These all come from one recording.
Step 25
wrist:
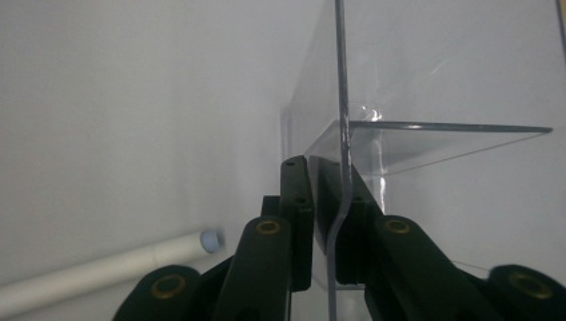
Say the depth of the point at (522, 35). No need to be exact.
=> 240 millimeters
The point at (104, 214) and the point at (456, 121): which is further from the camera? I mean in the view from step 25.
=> the point at (456, 121)
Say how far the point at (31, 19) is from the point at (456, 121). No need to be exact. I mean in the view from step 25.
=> 265 millimeters
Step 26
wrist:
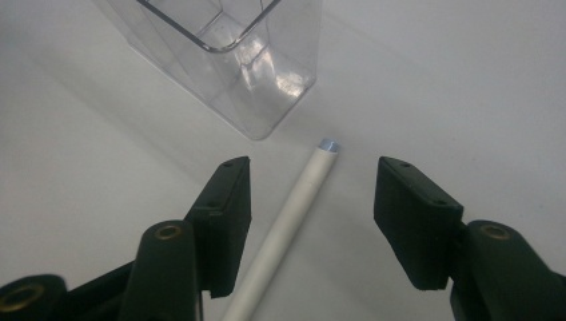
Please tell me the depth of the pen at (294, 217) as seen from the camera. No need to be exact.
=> 154 millimeters
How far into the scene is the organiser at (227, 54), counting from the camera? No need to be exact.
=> 93 millimeters
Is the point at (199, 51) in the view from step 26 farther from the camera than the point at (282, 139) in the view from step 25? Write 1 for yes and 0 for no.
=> 0
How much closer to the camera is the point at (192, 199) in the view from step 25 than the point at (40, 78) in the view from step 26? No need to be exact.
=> 45 millimeters
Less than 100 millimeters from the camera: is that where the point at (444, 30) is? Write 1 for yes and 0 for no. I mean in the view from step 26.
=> 0
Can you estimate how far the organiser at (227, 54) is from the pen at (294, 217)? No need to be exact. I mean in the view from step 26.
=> 91 millimeters
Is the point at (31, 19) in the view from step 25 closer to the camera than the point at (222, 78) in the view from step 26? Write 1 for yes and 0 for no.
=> 0
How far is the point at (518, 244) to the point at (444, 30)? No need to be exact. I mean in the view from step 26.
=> 174 millimeters
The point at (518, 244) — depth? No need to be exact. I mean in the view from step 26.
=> 62 millimeters
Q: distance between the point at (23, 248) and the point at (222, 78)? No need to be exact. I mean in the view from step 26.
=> 161 millimeters
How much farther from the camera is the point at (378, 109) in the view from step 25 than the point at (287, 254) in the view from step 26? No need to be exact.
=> 35 millimeters
